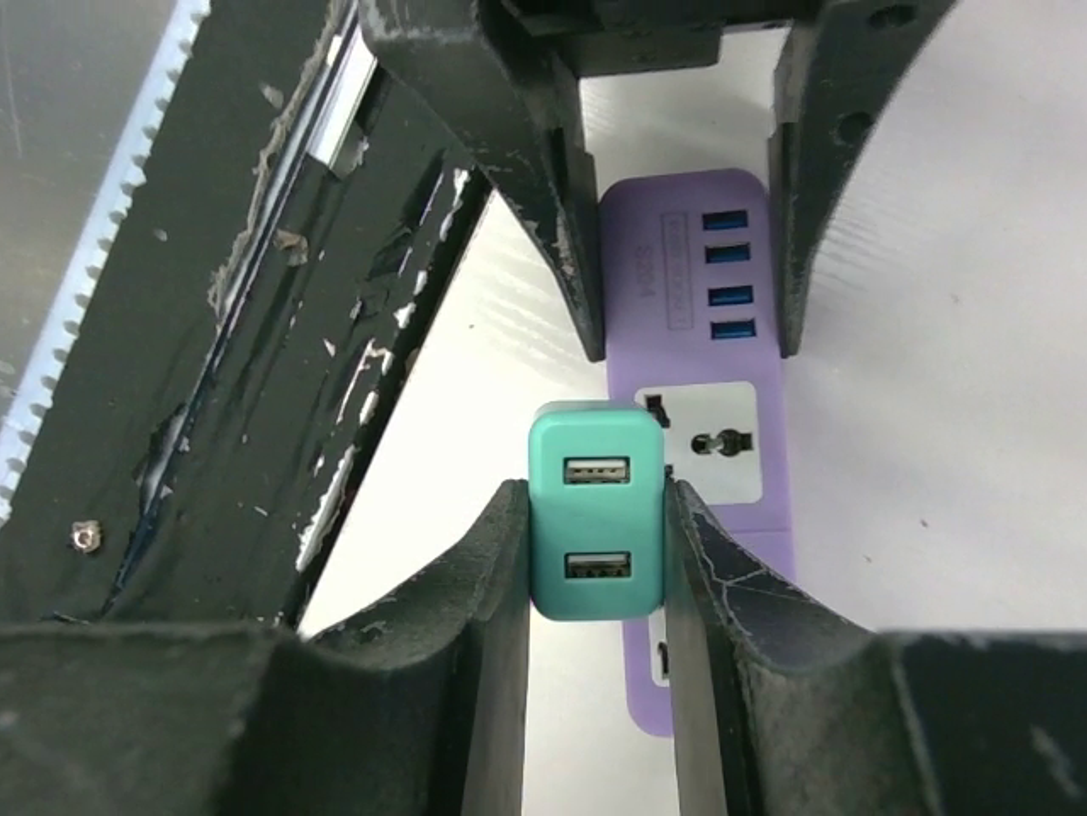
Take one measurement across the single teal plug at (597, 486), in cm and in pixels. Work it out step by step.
Physical size ≈ 4.1 cm
Opposite edges: (597, 402), (597, 621)
Size in the image = 621 - 402 = 219 px
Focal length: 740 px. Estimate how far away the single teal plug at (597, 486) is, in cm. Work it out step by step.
Distance from the camera = focal length · physical size / size in the image = 740 · 4.1 / 219 = 13.9 cm
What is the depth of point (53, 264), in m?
0.264
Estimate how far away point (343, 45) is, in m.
0.252
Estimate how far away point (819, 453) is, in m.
0.233
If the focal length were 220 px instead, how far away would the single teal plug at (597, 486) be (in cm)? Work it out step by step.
Distance from the camera = focal length · physical size / size in the image = 220 · 4.1 / 219 = 4.1 cm
